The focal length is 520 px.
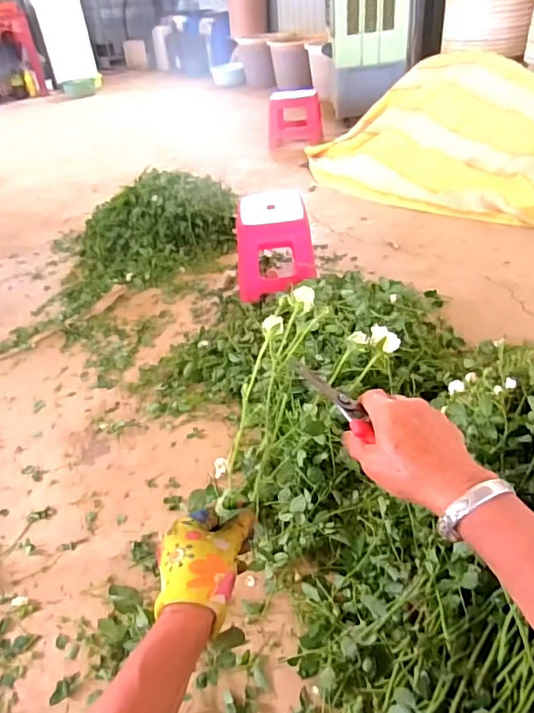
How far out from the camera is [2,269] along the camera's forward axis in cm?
222.4

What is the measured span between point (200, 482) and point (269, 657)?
0.424m

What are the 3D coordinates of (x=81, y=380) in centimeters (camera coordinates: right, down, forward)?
(-53.4, 7.4, 148.9)

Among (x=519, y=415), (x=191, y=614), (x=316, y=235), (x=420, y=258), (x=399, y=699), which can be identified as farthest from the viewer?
(x=316, y=235)

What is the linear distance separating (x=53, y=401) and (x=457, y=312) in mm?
1209

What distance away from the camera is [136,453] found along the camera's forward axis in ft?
3.980

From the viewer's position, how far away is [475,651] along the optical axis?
2.180 ft

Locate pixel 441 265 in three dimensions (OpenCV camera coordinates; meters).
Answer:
(0.601, -0.302, 1.839)

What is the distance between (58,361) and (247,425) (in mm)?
698

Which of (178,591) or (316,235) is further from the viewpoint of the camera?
(316,235)

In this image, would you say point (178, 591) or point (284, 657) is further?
point (284, 657)

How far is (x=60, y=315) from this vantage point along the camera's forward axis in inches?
70.96

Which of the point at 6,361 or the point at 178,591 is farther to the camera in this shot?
the point at 6,361

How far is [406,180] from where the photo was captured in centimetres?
245.6

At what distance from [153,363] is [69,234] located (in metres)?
1.285

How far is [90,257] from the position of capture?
214.6 cm

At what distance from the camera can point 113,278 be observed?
1966 millimetres

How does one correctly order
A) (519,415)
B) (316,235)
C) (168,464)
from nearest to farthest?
(519,415), (168,464), (316,235)

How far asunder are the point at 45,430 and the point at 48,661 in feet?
2.034

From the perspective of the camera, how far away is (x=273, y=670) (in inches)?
29.81

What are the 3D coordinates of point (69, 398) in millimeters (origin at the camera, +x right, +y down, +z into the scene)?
(-542, 120, 1408)

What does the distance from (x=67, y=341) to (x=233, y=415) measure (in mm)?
706

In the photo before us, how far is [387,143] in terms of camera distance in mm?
2679
